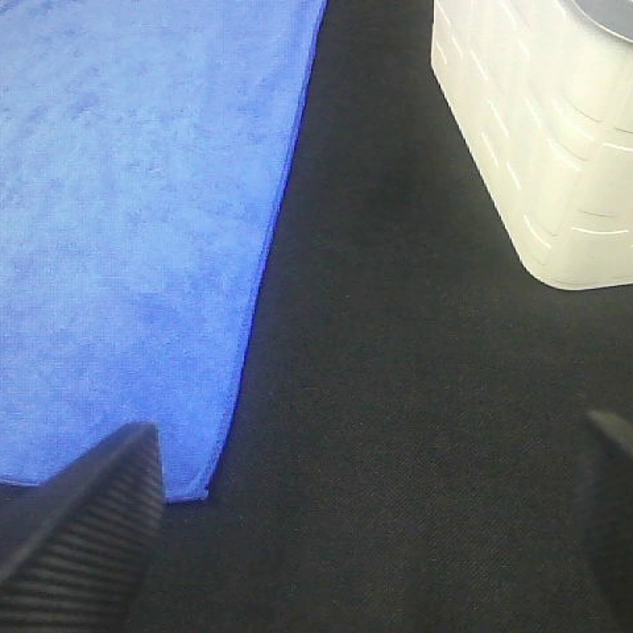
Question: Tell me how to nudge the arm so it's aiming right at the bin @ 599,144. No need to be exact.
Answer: Translate 12 cm to the right and 2 cm up.

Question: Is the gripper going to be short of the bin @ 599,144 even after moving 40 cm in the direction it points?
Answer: Nope.

